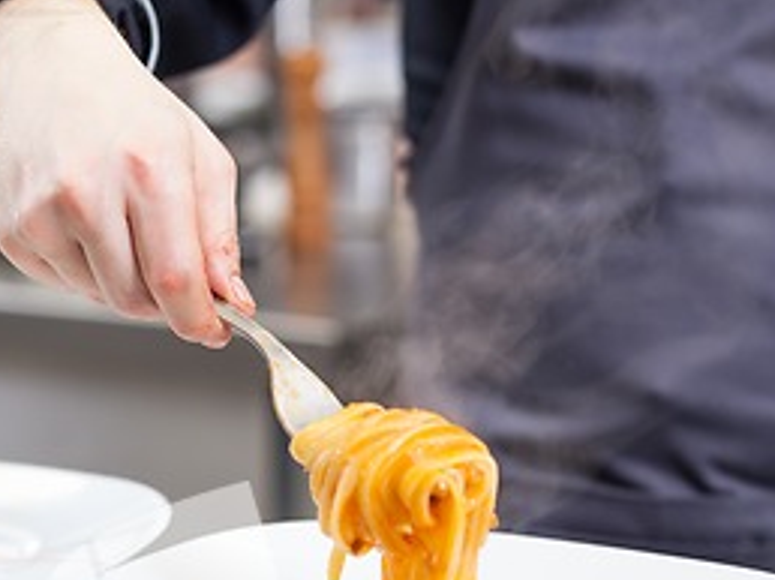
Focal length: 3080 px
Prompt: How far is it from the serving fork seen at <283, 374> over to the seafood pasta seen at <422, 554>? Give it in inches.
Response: 3.1

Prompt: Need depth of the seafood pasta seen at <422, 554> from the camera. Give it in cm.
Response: 95.1

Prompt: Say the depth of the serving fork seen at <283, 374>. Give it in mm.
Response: 980

